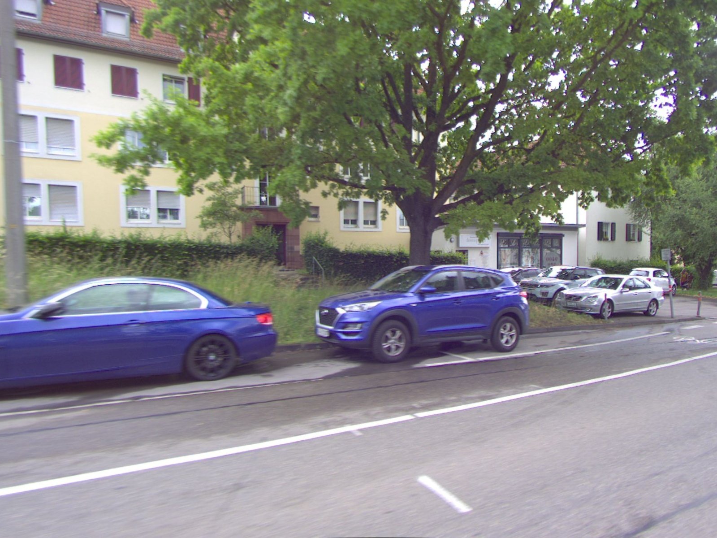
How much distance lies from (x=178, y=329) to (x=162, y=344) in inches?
10.8

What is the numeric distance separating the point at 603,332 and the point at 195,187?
11586 mm

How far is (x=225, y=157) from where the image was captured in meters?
11.0

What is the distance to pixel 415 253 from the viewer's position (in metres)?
15.6

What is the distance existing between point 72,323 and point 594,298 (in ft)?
46.2

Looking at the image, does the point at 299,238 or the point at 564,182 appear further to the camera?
the point at 299,238

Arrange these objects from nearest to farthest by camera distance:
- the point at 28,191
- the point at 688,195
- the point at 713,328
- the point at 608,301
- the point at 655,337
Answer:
the point at 655,337 → the point at 713,328 → the point at 608,301 → the point at 28,191 → the point at 688,195

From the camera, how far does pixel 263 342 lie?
21.5 feet

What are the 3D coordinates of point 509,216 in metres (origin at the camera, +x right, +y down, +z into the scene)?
(4.85, -1.62, 13.90)

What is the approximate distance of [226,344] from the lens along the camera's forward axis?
6149 mm

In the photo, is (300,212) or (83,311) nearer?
(83,311)

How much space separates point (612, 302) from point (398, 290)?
10.4 metres

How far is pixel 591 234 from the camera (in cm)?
3173

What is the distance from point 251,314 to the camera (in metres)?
6.45

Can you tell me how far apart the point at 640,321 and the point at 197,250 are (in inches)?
633

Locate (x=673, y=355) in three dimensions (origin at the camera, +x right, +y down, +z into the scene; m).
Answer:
(6.00, 1.59, 8.05)

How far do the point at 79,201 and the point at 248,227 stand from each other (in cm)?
733

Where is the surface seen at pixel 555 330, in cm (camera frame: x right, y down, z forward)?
(527, 157, 1149)

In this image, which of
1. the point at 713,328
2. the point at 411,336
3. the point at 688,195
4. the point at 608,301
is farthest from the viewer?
the point at 688,195

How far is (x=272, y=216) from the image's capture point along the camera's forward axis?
77.5ft

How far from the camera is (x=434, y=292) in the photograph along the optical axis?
25.8ft

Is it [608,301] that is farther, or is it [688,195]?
[688,195]

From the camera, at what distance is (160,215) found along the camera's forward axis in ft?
85.9
